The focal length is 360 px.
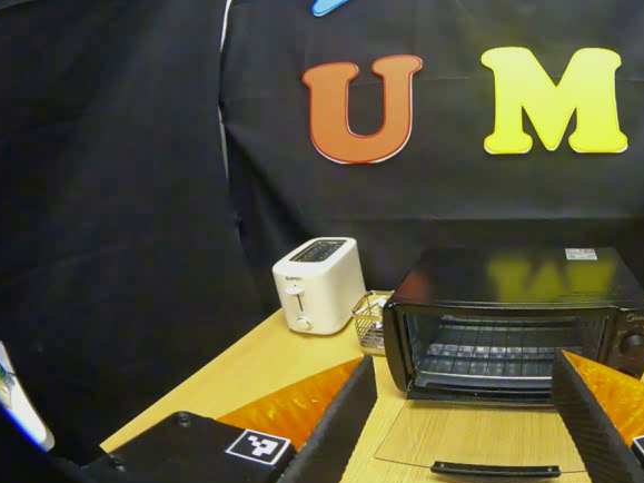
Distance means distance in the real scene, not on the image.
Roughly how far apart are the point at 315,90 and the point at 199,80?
31.2 cm

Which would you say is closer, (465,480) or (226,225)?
(465,480)

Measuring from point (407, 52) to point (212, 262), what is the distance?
735 millimetres

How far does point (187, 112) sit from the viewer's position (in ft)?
2.575

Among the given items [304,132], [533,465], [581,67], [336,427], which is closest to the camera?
[336,427]

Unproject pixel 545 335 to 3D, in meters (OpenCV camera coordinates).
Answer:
(0.317, 0.171, 0.437)

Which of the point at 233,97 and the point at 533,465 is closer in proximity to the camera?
the point at 533,465

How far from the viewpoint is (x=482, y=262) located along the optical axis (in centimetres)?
45.9

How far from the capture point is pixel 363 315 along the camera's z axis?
1.848ft

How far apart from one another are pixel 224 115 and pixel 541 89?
2.584 feet

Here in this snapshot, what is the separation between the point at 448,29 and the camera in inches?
24.55

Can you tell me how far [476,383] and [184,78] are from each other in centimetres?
91.7

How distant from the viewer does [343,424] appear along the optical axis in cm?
11.0

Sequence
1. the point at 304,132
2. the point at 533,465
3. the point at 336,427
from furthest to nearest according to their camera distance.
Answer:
the point at 304,132
the point at 533,465
the point at 336,427

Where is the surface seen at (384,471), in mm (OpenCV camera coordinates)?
(36, 306, 338)

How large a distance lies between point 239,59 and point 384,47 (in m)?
0.397

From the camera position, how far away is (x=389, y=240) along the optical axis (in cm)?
80.2

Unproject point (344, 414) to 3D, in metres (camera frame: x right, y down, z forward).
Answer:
(0.002, 0.068, 0.113)

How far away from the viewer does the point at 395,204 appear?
77.5 centimetres

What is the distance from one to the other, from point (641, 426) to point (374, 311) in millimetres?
603

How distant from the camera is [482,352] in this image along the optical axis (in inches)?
17.51

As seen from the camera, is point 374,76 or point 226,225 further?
point 226,225

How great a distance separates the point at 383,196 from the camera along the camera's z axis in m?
0.783
